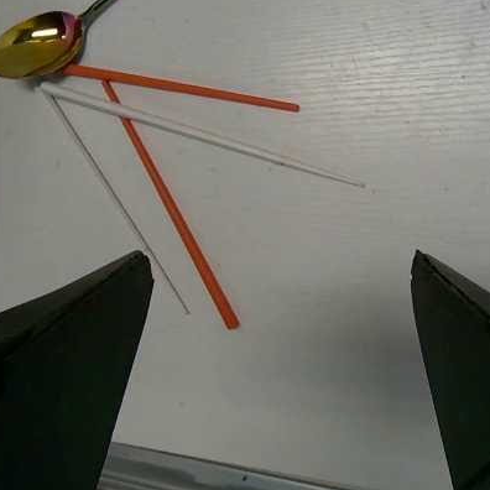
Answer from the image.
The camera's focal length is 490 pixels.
Input: What is the distance that the fingertips are from the red chopstick at (228, 314) in cm?
Output: 17.5
Input: please estimate depth for the gold-bowled metal spoon
Answer in cm.
Output: 31.9
